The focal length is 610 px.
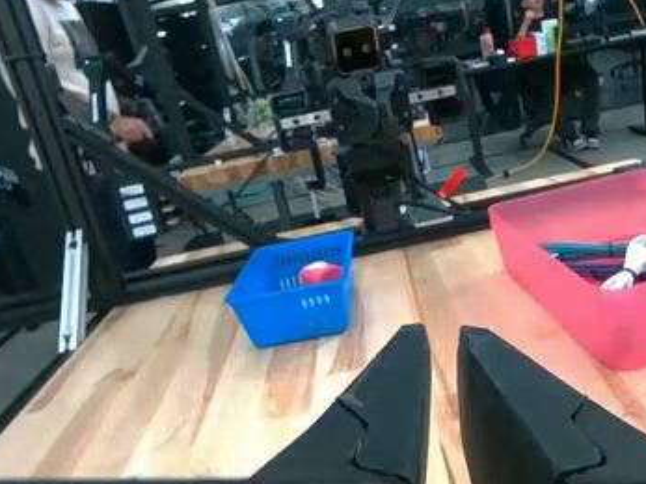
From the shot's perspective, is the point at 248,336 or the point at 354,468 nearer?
the point at 354,468

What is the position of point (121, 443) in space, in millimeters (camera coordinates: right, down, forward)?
(-151, 154, 477)

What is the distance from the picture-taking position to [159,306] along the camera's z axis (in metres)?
0.76

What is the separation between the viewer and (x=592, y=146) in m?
4.35

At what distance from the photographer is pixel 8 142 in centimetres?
368.5

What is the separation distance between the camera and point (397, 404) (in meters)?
0.07

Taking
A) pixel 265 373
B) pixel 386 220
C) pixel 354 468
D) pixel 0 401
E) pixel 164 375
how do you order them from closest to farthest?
pixel 354 468 < pixel 265 373 < pixel 164 375 < pixel 386 220 < pixel 0 401

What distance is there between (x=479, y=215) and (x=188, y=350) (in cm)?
38.0

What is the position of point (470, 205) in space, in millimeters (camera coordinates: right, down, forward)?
(196, -48, 789)

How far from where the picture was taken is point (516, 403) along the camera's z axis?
2.87 inches

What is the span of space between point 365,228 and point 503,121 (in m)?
4.18

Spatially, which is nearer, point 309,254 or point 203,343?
point 203,343

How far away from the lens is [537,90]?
4.38 meters

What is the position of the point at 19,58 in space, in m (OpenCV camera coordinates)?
(-0.328, -0.200, 0.706)

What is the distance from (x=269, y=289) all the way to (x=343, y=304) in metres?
0.15

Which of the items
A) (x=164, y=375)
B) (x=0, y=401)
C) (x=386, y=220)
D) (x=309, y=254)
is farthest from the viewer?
(x=0, y=401)

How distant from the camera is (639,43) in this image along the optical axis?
14.050ft

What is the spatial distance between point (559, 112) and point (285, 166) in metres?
3.37

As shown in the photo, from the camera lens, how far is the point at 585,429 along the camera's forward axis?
0.07 metres

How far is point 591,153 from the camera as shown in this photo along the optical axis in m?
4.20

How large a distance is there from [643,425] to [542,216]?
0.30m

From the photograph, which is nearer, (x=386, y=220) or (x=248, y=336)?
(x=248, y=336)

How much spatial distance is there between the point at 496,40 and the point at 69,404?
444.2 centimetres
